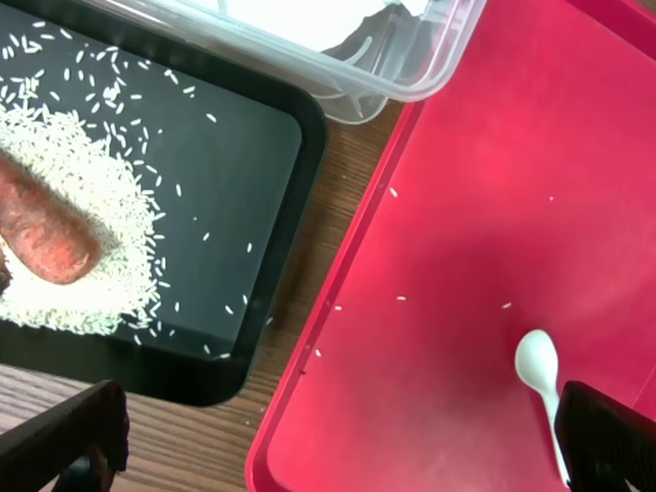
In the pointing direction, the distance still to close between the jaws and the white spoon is 0.183 metres.
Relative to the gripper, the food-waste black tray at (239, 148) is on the left.
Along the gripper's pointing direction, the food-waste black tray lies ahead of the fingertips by 0.192 metres.
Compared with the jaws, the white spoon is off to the right.
